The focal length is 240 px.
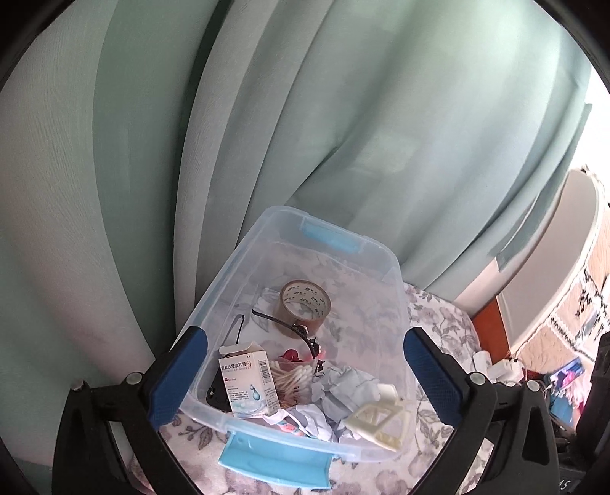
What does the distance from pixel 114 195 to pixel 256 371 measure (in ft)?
0.814

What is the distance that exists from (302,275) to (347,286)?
0.135 m

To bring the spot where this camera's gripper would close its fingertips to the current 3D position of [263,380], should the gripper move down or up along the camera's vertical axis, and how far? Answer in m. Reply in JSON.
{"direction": "down", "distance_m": 0.082}

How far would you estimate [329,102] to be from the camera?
0.307 metres

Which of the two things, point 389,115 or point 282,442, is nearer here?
point 282,442

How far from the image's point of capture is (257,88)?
0.231 m

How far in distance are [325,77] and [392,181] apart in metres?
0.211

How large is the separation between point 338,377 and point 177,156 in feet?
1.030

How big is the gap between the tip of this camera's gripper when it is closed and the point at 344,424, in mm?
110

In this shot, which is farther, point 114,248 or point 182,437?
point 114,248

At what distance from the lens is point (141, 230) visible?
0.261 m

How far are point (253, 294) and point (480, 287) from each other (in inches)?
24.14

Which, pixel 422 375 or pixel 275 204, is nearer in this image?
pixel 422 375

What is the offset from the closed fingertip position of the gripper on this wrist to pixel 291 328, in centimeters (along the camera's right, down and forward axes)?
(-1.7, 6.1, 19.9)

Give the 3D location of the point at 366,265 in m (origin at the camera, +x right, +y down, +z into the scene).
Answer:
(0.102, 0.005, 0.367)

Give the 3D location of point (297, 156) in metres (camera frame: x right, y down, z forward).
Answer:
(-0.010, -0.177, 0.365)

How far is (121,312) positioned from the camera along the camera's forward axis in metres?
0.168

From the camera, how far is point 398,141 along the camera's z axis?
0.319 meters

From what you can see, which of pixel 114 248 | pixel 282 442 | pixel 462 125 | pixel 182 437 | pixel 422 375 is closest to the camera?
pixel 422 375

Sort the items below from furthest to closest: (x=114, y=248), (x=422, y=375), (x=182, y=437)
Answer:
(x=114, y=248) → (x=182, y=437) → (x=422, y=375)

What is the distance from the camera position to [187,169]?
220mm

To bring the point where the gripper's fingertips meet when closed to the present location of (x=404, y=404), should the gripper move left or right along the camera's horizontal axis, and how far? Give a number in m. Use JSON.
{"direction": "right", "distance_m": 0.088}

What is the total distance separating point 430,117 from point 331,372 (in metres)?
0.395

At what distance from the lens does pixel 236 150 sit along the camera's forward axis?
28.5 cm

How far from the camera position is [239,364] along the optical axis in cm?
21.1

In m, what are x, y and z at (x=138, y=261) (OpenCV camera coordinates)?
(-0.243, -0.001, 0.281)

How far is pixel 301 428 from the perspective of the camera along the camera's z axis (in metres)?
0.168
